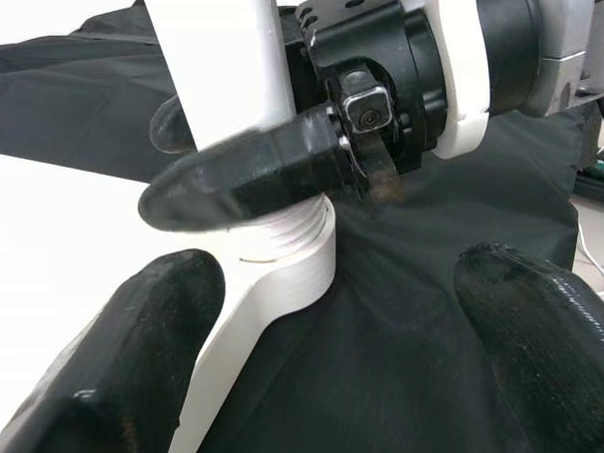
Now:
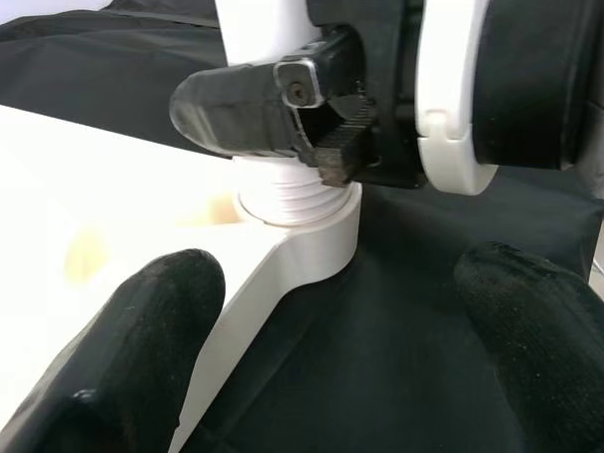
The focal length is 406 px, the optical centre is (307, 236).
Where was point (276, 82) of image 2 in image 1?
moved
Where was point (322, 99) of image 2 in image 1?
moved
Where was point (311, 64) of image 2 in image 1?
moved
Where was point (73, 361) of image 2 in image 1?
on the gripper
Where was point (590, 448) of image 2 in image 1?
on the gripper
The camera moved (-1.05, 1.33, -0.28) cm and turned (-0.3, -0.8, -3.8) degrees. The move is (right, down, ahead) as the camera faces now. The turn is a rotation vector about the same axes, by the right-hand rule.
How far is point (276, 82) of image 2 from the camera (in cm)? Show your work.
Same point in image 1: it moved, so can't triangulate
Estimated depth ≈ 8.9 cm
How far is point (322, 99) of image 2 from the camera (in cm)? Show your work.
Same point in image 1: it moved, so can't triangulate
Estimated depth ≈ 8.2 cm
